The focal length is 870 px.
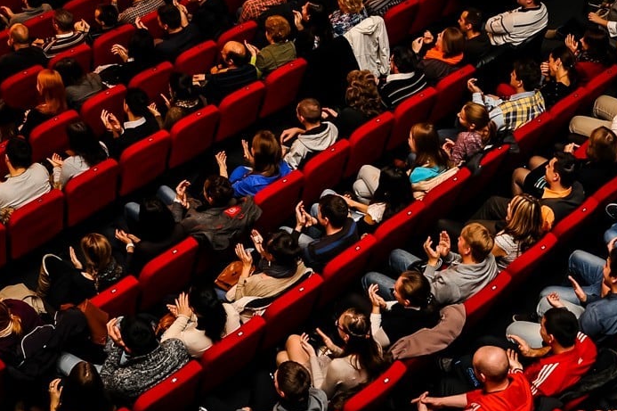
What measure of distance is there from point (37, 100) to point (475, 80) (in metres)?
3.05

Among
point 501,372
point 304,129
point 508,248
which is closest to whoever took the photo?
point 501,372

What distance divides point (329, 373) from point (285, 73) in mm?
2587

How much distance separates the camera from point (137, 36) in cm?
599

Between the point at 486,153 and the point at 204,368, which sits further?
the point at 486,153

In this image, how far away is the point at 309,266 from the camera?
15.6ft

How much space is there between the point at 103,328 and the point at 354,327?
1254mm

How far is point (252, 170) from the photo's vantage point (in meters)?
5.24

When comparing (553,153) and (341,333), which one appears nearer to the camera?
(341,333)

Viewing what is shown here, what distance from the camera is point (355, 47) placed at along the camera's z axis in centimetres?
617

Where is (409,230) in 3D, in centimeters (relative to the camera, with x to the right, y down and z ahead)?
(56, 14, 488)

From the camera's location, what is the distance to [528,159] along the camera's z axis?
18.6 feet

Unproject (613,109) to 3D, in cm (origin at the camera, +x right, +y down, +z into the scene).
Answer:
(197, -62, 567)

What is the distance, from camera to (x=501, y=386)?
378 centimetres

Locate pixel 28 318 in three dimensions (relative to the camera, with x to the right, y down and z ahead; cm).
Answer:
(-135, 55, 420)

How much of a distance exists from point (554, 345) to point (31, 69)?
12.9 feet

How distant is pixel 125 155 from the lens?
203 inches

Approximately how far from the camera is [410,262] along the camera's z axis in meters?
4.70

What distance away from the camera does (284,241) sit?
14.0ft

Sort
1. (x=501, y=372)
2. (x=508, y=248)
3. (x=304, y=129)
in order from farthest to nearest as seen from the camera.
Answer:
(x=304, y=129)
(x=508, y=248)
(x=501, y=372)

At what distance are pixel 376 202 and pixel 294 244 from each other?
0.80 meters

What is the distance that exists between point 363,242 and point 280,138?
59.6 inches

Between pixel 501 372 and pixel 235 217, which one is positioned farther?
pixel 235 217
